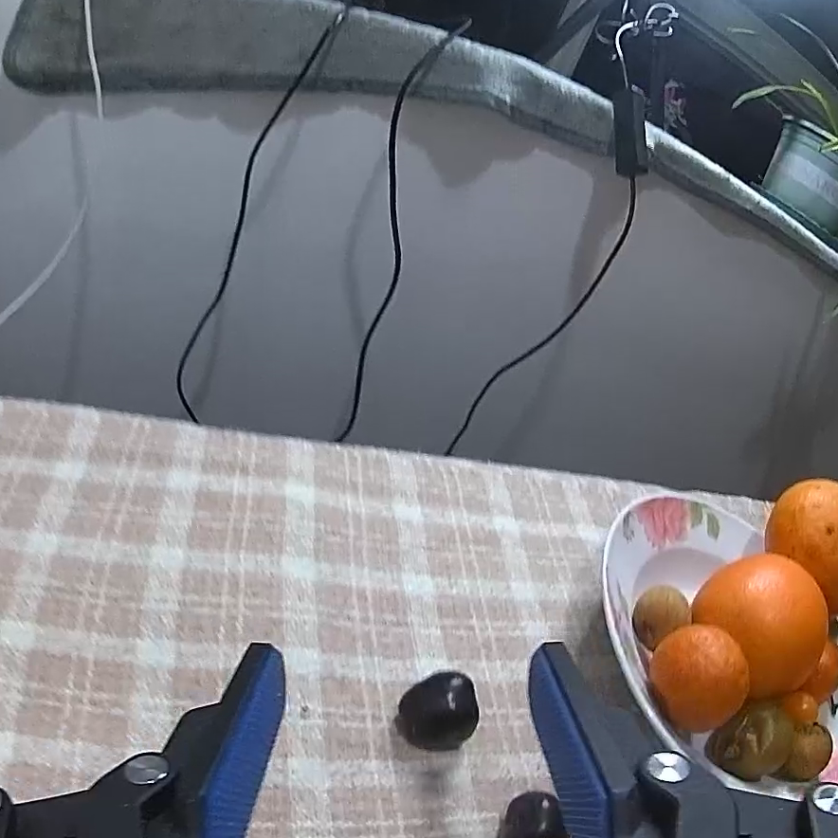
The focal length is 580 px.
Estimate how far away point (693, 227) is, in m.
0.390
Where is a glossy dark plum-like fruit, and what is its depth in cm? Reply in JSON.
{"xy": [437, 713], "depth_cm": 17.3}
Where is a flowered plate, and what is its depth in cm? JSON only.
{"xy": [668, 537], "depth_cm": 26.9}
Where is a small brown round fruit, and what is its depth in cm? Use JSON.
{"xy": [664, 610], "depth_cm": 21.2}
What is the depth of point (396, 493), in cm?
26.0
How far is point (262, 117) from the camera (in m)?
0.297
